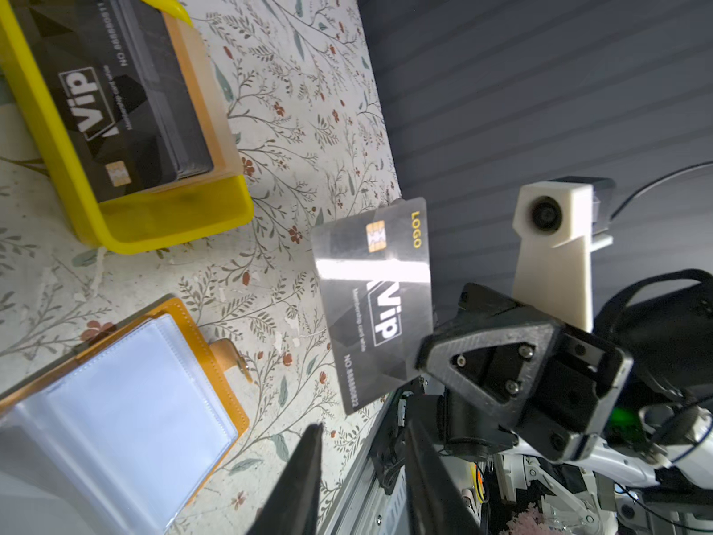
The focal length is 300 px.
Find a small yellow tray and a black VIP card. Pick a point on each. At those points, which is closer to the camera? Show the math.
Small yellow tray: pixel (167, 216), depth ≈ 19.7 cm
Black VIP card: pixel (372, 262), depth ≈ 12.7 cm
Compare the depths: 12.7 < 19.7
Closer to the camera: black VIP card
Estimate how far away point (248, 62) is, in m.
0.290
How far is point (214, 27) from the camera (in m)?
0.258
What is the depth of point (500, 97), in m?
0.557
